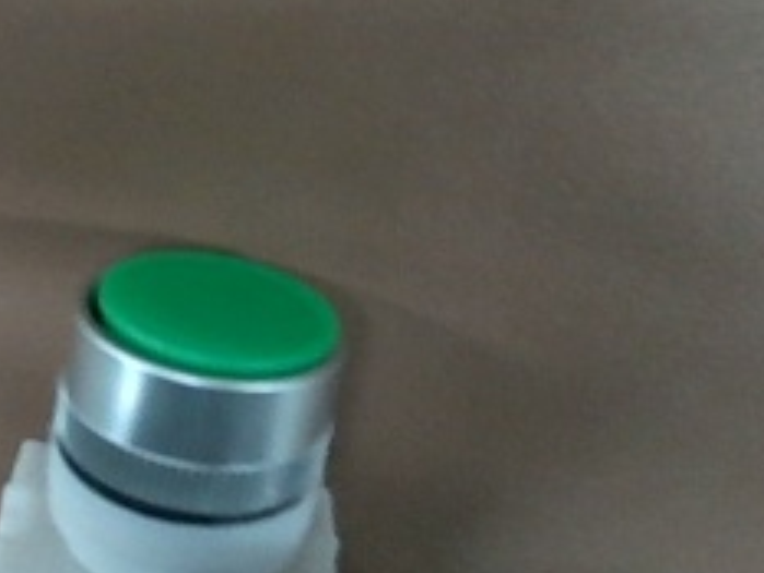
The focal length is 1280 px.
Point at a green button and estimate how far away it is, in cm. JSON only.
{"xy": [204, 312], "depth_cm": 13.0}
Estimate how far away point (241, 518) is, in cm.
12.8
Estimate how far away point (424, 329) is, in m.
0.141
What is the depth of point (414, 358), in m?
0.143
